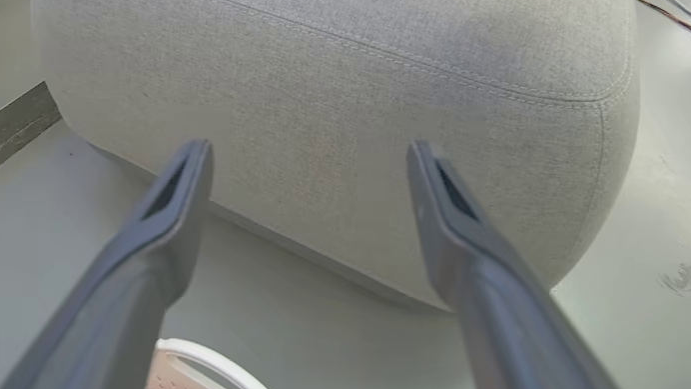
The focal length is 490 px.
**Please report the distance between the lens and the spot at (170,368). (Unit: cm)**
It's about 35.9 cm away.

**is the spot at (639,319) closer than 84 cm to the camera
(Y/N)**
Y

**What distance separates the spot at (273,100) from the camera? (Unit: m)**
I'd estimate 0.351 m.

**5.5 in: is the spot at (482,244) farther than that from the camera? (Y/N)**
N

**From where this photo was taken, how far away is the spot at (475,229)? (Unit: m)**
Looks like 0.082 m.

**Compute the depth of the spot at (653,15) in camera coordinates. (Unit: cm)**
Looks like 114.8 cm.

